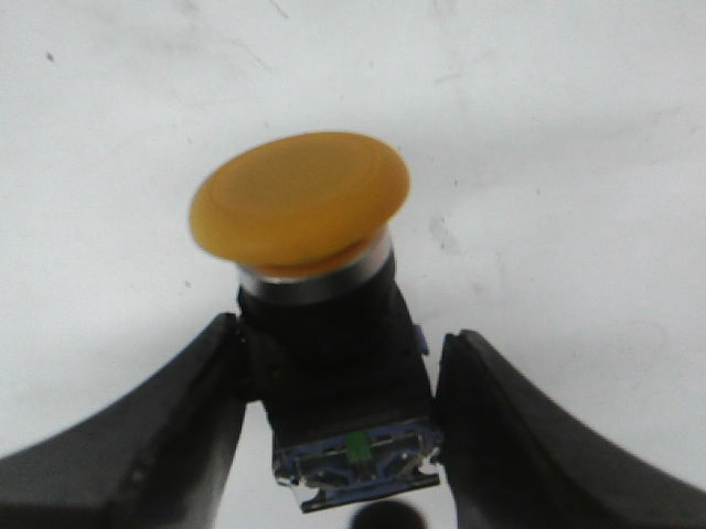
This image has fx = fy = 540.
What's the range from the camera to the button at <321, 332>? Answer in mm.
104 millimetres
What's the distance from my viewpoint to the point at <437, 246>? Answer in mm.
189 millimetres
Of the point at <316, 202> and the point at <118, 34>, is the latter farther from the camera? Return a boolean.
true
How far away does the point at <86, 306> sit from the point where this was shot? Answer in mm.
186 millimetres
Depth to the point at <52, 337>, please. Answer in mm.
186 millimetres
